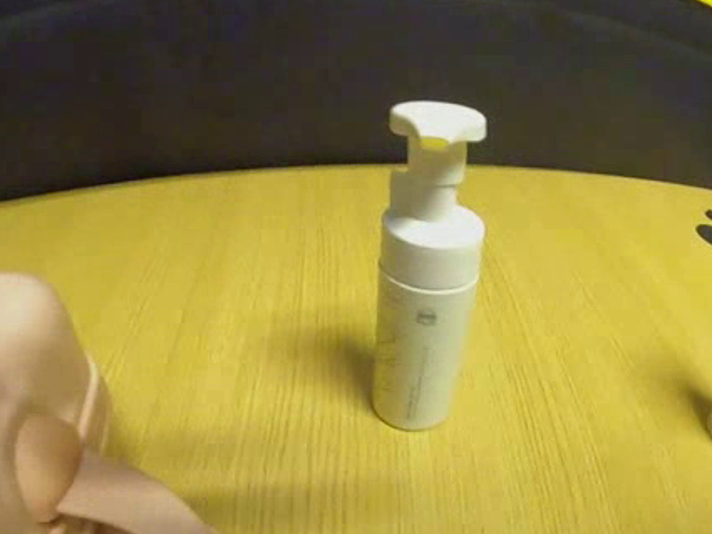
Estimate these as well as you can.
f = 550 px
Input: So how far away from us is the yellow wood-grain counter @ <587, 528> in this picture? Reply in plain English.
Output: 0.237 meters, roughly.
Input: What distance is the point at <567, 292> from the camera at? Reply in plain English.
Output: The depth is 0.413 meters.
Input: Could you estimate how far the point at <25, 503> is from the camera? Reply in plain English.
Output: Roughly 0.124 meters.
Input: Need to know the nearer one: the point at <218, 503> or the point at <79, 235>. Reply in plain English.
Output: The point at <218, 503>.
Input: How much distance separates the camera from the point at <57, 104>? Reply in plain English.
Output: Somewhere near 0.476 meters.
